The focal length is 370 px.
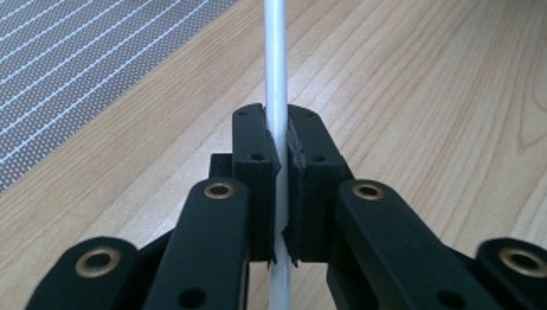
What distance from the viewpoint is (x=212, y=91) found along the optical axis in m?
0.182

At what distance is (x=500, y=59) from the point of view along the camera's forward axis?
0.208 metres

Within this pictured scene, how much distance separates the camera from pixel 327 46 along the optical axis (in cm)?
20.2

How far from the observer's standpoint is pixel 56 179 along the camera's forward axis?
15.6 centimetres

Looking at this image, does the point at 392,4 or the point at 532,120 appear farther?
the point at 392,4

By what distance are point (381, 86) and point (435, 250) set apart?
14.3cm

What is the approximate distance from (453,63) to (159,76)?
0.521 ft

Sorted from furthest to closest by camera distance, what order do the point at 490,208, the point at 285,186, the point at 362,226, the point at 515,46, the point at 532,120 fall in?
the point at 515,46 > the point at 532,120 > the point at 490,208 > the point at 285,186 > the point at 362,226

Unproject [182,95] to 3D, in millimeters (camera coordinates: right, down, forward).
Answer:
(-46, -30, 180)

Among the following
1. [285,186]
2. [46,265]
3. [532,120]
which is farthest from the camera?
[532,120]

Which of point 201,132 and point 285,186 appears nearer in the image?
point 285,186

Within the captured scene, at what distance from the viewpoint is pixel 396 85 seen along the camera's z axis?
0.194 meters

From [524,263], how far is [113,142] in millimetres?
157

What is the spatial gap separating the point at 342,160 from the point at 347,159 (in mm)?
90

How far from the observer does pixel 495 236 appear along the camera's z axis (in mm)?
164

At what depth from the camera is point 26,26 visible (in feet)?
0.624

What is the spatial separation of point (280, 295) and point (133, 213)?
84mm

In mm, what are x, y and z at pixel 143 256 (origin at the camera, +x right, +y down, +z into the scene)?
(-23, 18, 64)

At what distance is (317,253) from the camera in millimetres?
88

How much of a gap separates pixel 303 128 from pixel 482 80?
150mm

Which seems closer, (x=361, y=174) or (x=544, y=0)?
(x=361, y=174)

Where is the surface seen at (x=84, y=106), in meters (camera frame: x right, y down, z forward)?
(-0.092, -0.024, 0.172)

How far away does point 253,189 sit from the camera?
0.273ft
